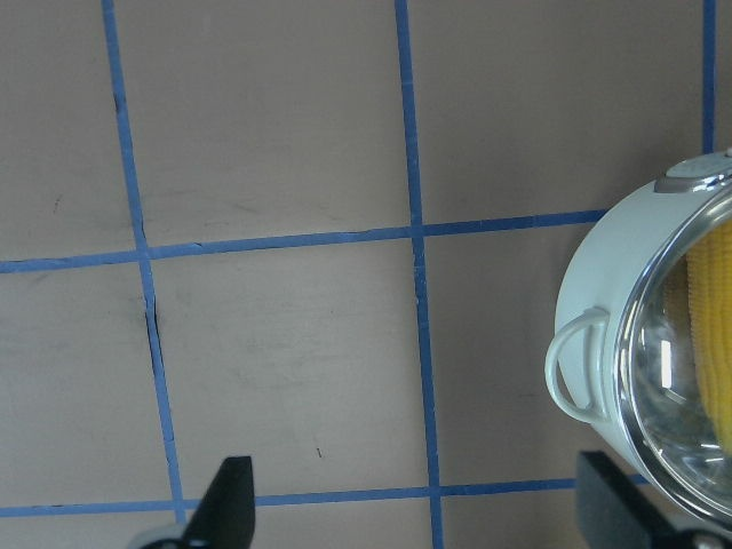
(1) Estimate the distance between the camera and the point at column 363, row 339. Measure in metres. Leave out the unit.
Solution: 0.466
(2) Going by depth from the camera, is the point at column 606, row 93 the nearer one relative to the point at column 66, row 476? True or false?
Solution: True.
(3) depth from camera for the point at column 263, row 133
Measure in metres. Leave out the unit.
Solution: 0.444
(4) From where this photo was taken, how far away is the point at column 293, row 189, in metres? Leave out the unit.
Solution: 0.450
